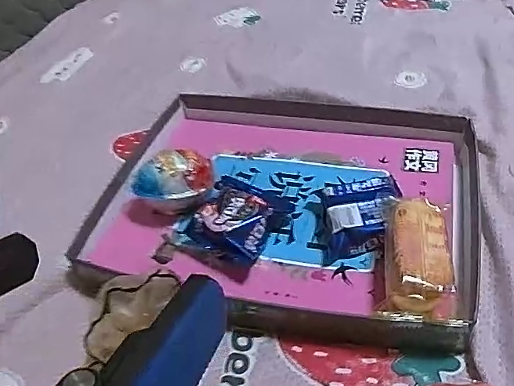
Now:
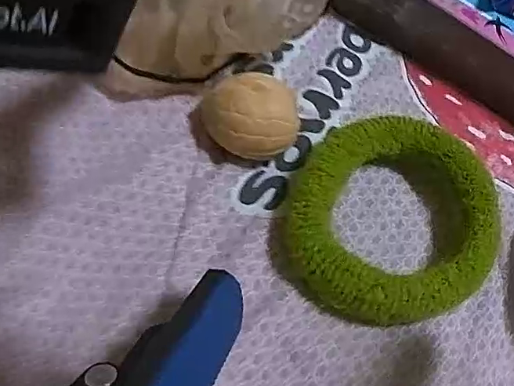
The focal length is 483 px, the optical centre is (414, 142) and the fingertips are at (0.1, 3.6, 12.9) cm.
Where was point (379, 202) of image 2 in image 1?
out of view
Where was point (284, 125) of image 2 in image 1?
out of view
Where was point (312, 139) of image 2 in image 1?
out of view
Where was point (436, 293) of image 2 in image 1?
out of view
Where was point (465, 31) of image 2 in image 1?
[298, 312]
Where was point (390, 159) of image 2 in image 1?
out of view
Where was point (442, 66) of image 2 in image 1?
[304, 334]
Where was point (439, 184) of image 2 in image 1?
out of view
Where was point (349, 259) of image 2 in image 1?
out of view
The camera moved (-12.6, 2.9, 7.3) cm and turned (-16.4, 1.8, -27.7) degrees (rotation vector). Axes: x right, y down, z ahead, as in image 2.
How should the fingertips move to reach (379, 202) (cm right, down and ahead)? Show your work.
In image 1: out of view, so can't triangulate
Depth ≈ 17.6 cm
Right of the camera = (x - centre x) * depth / focal length = (379 - 414) * 17.6 / 483 = -1.3 cm
Down from the camera = (y - centre y) * depth / focal length = (202 - 142) * 17.6 / 483 = 2.2 cm
From the fingertips = (right, down, depth) - fingertips = (-1.3, 2.2, 17.6) - (0.1, 3.6, 12.9) = (-1.4, -1.4, 4.7) cm
Would the fingertips close on that exact spot? no
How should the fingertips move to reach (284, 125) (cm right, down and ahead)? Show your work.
In image 1: out of view, so can't triangulate
Depth ≈ 15.8 cm
Right of the camera ≈ -4.4 cm
Down from the camera ≈ -0.6 cm
From the fingertips = (right, down, depth) - fingertips = (-4.4, -0.6, 15.8) - (0.1, 3.6, 12.9) = (-4.5, -4.2, 2.9) cm
Would the fingertips close on that exact spot? no
